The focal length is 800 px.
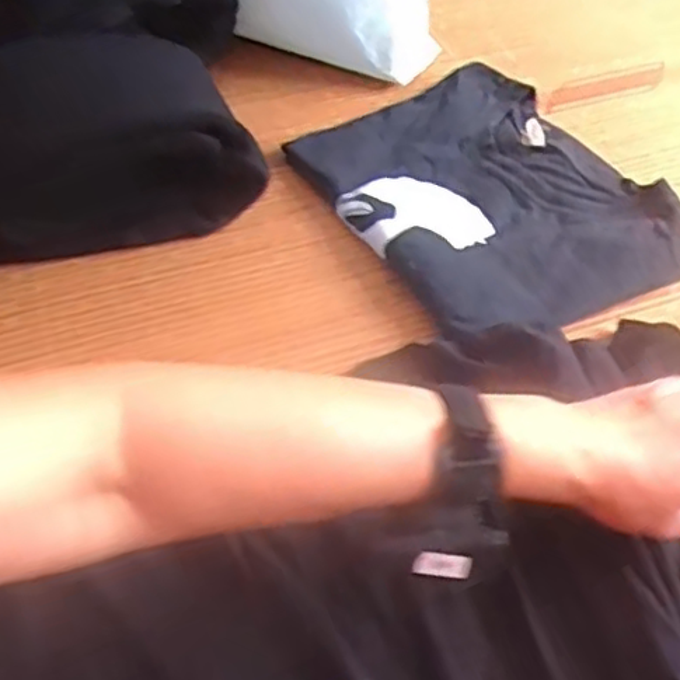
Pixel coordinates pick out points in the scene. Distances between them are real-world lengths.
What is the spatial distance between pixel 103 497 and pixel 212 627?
157 mm

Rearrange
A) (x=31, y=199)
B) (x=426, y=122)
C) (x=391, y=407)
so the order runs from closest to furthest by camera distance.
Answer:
(x=391, y=407) < (x=31, y=199) < (x=426, y=122)

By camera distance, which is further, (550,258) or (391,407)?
(550,258)

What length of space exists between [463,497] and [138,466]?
6.12 inches

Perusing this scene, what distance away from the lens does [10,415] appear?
29.6 cm

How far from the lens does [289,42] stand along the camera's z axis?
2.788 ft

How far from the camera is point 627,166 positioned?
2.494 feet

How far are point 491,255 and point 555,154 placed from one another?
145mm

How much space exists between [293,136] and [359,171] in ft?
0.32

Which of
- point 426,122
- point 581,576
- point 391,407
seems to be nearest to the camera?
point 391,407

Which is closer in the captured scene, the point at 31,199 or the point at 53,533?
the point at 53,533

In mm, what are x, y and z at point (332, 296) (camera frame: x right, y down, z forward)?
(-6, -36, 649)

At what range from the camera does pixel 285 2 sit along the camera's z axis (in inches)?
31.43

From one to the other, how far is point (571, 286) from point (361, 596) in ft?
1.01

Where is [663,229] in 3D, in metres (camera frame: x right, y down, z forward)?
(0.271, -0.093, 0.665)

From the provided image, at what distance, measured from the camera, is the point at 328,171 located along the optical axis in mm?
750

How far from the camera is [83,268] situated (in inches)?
25.99

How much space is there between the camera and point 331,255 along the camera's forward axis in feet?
2.25

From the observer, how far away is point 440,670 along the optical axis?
44.4 centimetres

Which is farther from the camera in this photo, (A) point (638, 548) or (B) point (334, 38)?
(B) point (334, 38)

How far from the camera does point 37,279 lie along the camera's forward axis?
64.9 centimetres

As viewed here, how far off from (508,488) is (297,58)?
2.016 feet

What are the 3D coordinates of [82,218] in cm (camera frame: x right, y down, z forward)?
(-20.3, -9.6, 62.9)
